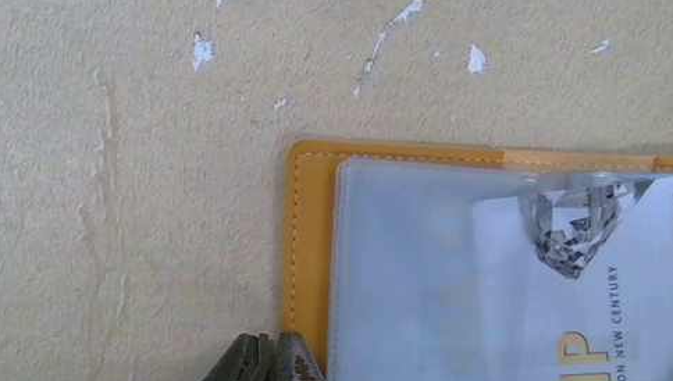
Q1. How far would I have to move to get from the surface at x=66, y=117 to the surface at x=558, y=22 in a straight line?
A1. 12.9 centimetres or so.

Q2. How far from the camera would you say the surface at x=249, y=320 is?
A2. The camera is 14.8 centimetres from the surface at x=249, y=320.

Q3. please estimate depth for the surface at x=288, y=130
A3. Its depth is about 15.1 centimetres.

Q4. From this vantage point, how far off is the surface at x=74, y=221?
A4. Estimated at 13.9 centimetres.

